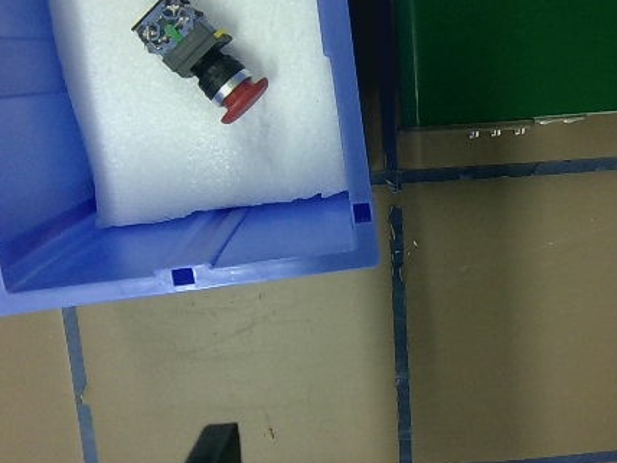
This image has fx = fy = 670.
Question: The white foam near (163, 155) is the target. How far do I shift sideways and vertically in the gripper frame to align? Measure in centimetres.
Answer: 16.0 centimetres to the left; 5.3 centimetres up.

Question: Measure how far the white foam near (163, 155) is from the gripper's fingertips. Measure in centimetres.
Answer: 32.8 centimetres.

